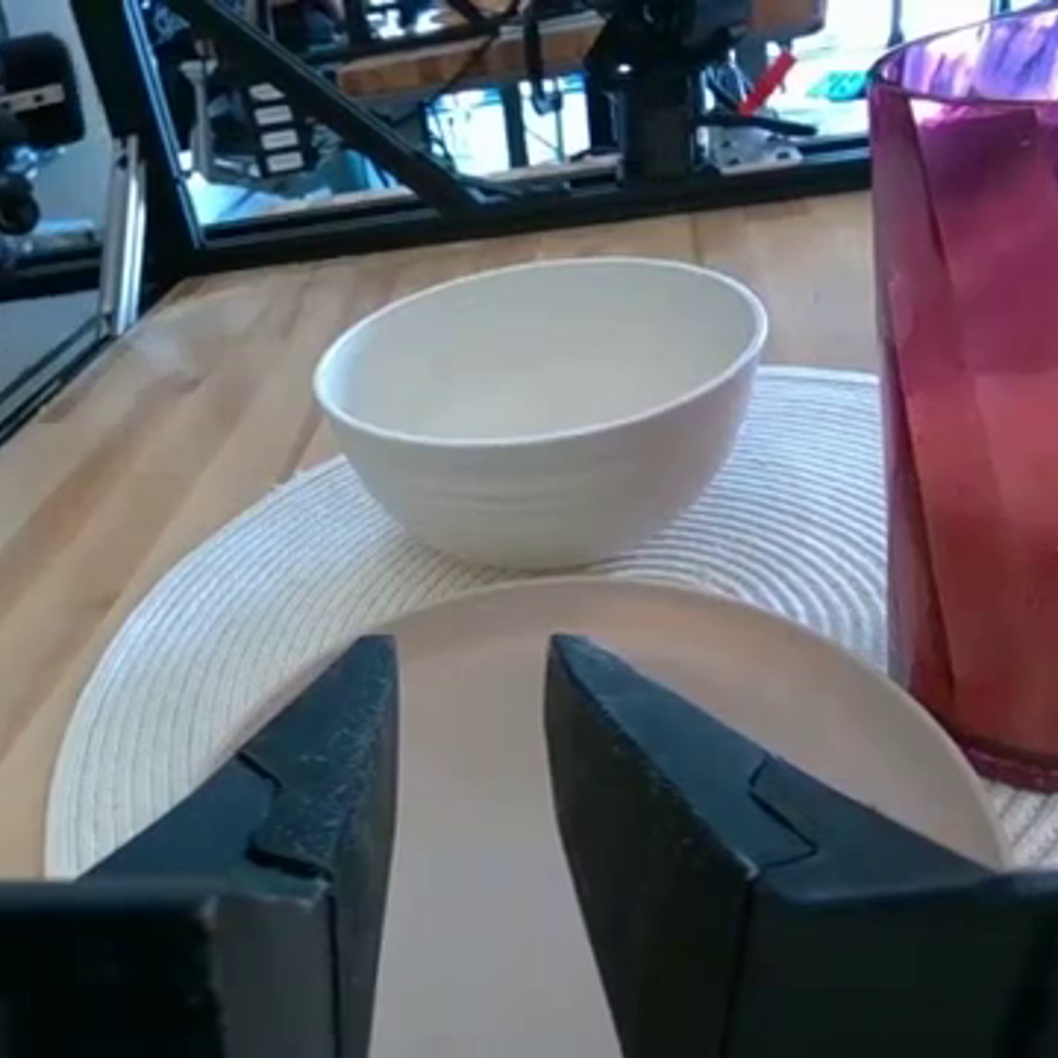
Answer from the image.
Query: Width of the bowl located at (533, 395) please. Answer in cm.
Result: 12.4 cm
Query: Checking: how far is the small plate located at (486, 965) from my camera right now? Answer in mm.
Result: 217 mm
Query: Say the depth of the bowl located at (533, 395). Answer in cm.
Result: 38.6 cm
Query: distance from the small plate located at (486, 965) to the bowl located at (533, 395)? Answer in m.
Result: 0.230 m
